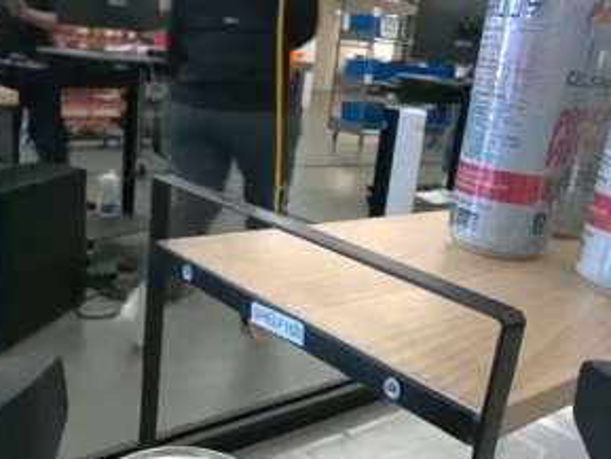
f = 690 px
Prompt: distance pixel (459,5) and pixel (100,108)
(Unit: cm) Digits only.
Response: 225.2

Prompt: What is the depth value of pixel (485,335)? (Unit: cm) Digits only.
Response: 27.5

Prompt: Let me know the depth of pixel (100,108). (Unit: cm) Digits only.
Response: 360.9

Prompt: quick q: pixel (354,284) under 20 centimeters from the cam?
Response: no

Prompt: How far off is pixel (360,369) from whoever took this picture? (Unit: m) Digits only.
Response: 0.243

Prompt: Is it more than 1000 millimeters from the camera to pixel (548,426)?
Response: no

